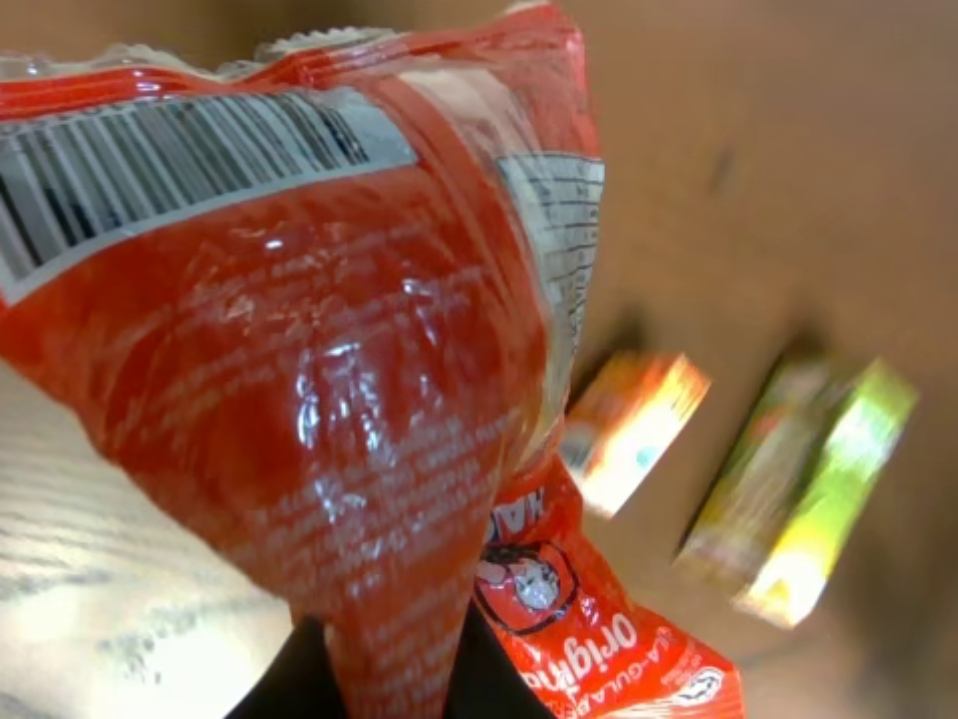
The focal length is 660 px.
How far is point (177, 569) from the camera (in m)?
0.292
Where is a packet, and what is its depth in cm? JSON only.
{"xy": [635, 406], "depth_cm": 30.3}
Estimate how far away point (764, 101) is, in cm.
37.4
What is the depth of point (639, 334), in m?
0.357
